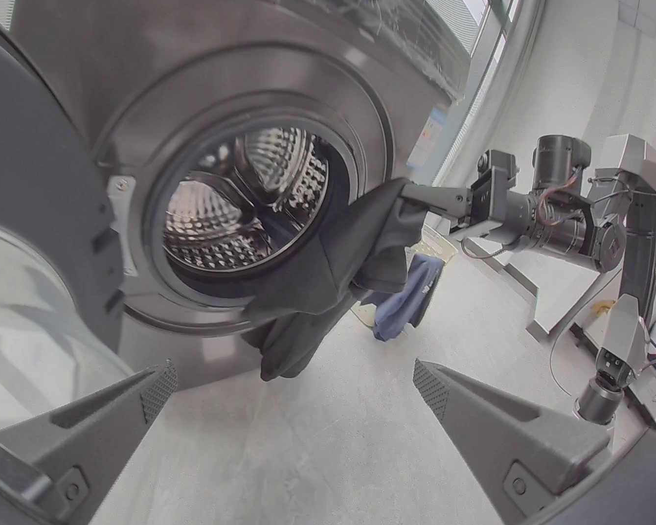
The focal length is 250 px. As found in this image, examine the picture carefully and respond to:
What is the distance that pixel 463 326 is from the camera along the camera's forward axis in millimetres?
1319

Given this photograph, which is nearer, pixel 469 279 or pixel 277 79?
pixel 277 79

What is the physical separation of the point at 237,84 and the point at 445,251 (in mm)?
1022

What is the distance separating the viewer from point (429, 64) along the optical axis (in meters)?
0.293

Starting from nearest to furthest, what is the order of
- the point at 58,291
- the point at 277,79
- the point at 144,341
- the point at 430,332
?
the point at 58,291 < the point at 277,79 < the point at 144,341 < the point at 430,332

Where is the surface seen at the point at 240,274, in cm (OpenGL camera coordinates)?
(-16.5, -2.4, -46.2)

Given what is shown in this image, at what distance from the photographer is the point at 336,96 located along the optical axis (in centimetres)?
27.3

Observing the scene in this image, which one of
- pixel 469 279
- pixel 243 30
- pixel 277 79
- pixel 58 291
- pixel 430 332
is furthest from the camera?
pixel 469 279

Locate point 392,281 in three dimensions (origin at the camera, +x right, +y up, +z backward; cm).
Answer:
(6.9, -2.0, -27.5)

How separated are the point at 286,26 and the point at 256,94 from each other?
0.074m

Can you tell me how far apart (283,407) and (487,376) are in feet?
3.209

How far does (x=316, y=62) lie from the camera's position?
0.224m

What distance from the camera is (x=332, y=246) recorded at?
0.257 m

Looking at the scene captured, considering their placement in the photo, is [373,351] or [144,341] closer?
[144,341]

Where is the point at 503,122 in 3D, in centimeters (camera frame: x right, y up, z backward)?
(154.6, 114.2, -177.8)

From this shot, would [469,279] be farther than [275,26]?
Yes

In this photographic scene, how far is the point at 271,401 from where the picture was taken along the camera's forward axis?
616mm

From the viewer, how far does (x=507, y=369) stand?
1.164 meters

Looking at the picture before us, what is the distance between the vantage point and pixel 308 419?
0.620 meters

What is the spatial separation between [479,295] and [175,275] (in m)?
1.957

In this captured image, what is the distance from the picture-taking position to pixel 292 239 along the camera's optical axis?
530mm

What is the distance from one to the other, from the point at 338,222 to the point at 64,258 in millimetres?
241

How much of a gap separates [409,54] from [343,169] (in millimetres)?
189
